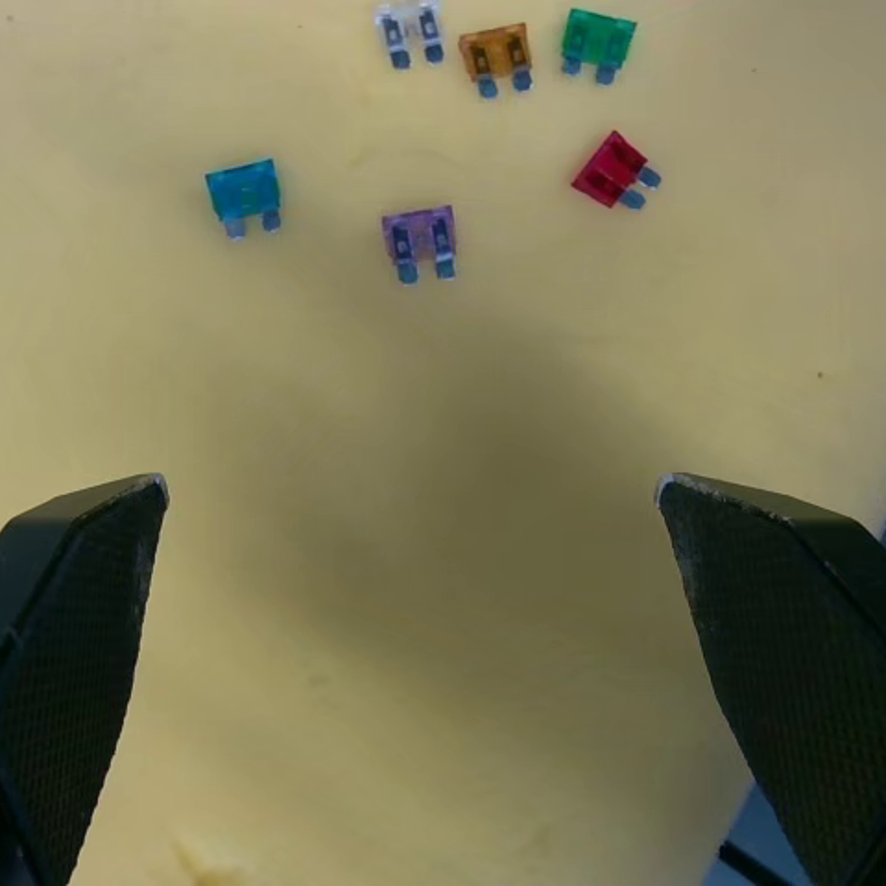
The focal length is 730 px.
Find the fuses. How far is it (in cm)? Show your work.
Location: (419, 239)
Edge pixels: (388, 248), (454, 241)
Apparent span = √((454 − 388)² + (248 − 241)²) = 66 px
Physical span ≈ 1.7 cm
Distance = focal length × physical span ÷ apparent span = 730 × 1.7 ÷ 66 = 18.8 cm
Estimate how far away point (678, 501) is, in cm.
10.0
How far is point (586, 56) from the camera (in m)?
0.200
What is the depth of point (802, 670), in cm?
7.2
